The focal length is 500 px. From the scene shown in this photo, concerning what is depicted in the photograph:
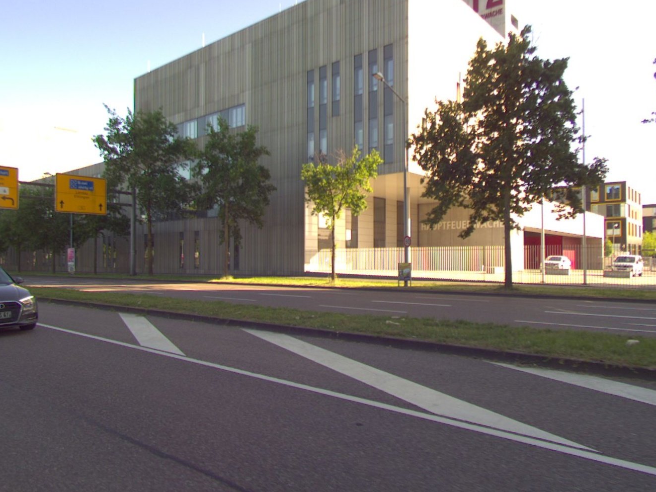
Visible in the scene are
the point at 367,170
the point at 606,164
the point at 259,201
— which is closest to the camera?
the point at 606,164

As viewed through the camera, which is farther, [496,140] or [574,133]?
[496,140]

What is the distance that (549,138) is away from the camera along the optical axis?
2048 cm

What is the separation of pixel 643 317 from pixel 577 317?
5.21 feet

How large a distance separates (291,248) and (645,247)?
80.0 feet

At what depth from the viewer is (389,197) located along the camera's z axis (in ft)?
153

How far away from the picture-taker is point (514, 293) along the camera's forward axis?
20.6 metres

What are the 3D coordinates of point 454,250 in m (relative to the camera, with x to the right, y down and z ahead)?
(12.91, 0.42, 50.54)

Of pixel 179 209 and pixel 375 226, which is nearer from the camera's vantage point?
pixel 179 209

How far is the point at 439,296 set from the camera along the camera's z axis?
2019 cm

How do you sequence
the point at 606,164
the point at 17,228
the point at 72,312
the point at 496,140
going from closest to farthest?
the point at 72,312
the point at 606,164
the point at 496,140
the point at 17,228

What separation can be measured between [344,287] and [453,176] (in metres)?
8.03

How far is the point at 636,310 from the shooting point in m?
13.9

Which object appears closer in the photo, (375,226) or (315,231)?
(315,231)

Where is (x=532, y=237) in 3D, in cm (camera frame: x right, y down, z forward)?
(3112, -122, 7578)

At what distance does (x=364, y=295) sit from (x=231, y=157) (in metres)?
18.4

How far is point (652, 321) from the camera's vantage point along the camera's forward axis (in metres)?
11.4

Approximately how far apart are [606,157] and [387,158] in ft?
51.6

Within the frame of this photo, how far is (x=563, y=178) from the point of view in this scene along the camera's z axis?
2119 cm

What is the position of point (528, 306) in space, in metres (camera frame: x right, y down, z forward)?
(6.23, 1.83, 15.45)

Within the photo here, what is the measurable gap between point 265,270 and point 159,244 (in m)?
16.7

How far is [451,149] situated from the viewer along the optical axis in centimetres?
2233

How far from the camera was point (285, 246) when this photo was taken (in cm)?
4067
